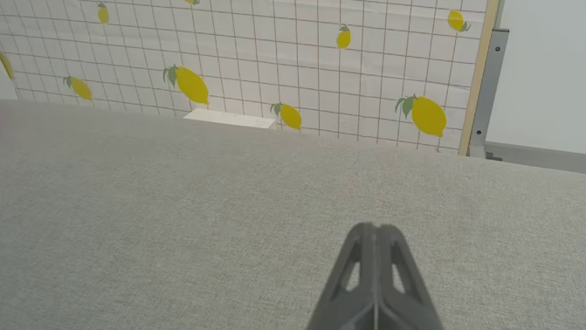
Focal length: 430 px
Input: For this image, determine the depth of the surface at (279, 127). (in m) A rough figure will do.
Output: 1.10
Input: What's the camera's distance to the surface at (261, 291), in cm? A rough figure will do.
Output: 30
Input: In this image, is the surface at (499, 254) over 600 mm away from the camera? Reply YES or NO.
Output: NO
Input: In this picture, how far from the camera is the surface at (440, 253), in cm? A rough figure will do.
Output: 32
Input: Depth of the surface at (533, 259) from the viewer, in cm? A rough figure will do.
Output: 31
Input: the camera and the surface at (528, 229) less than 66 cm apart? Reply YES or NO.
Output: YES
